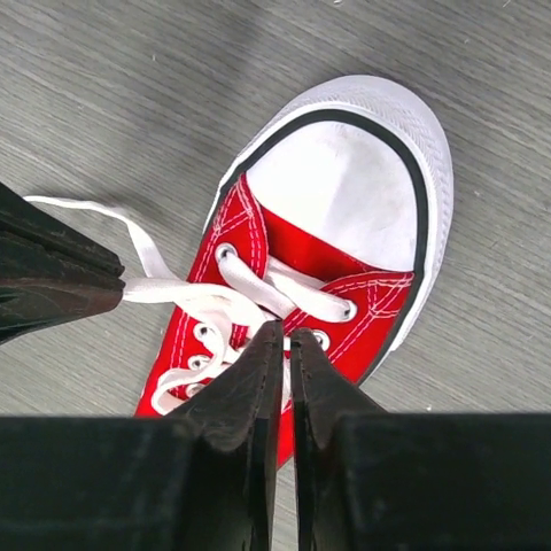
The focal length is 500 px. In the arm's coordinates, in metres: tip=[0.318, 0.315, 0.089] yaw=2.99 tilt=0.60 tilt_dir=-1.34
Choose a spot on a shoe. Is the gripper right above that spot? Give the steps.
Shoe: at (320, 253)
Spot straight below the gripper: (306, 298)
Error right in the picture ~ 0.005 m
Error up in the picture ~ 0.017 m
Picture right, in the arm's axes = (cos(yaw), sin(yaw)) = (cos(2.99), sin(2.99)) = (-0.989, 0.151)
Picture up, in the arm's axes = (-sin(yaw), cos(yaw)) = (-0.151, -0.989)
Move = error right * picture right + error up * picture up = 0.005 * (-0.989, 0.151) + 0.017 * (-0.151, -0.989) = (-0.008, -0.016) m
Target = tip + move = (0.318, 0.315) + (-0.008, -0.016) = (0.310, 0.299) m
Length of the move = sqrt((-0.008)**2 + (-0.016)**2) = 0.018 m
Lined up (within 0.02 m)? 0.018 < 0.02, so yes
